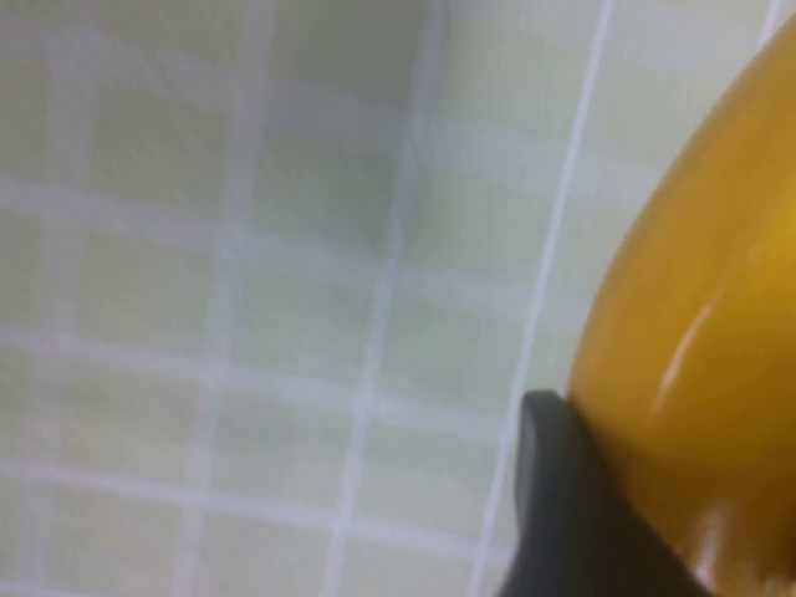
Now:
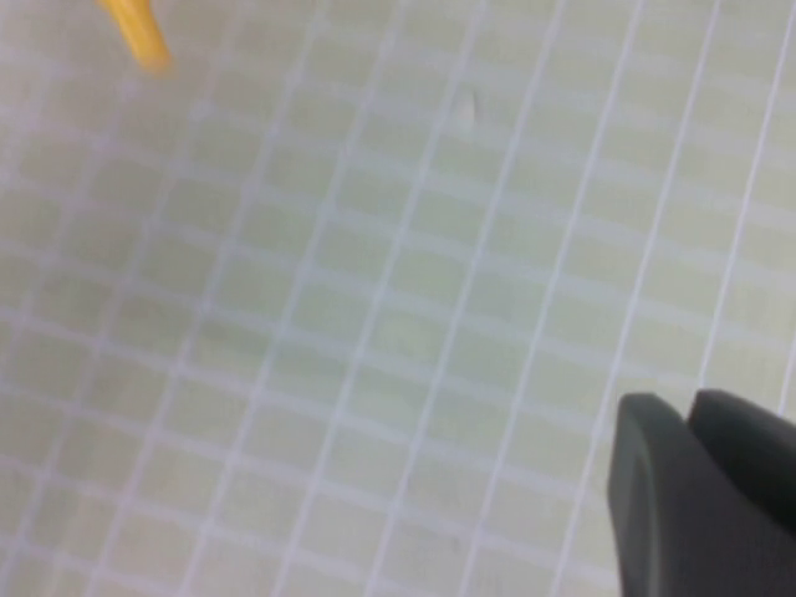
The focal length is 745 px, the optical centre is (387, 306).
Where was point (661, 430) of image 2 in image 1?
on the gripper
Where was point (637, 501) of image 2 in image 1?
on the gripper
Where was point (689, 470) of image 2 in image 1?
on the gripper
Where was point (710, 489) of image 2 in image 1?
on the gripper
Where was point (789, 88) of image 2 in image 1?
out of view
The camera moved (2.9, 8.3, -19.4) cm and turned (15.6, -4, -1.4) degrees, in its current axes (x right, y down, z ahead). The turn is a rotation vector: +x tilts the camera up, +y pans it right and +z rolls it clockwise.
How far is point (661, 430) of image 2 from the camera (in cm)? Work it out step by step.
Match in image 1: it moves with the camera, so can't triangulate
Depth ≈ 10.2 cm
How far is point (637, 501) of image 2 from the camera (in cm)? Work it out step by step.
Match in image 1: it moves with the camera, so can't triangulate
Depth ≈ 10.6 cm
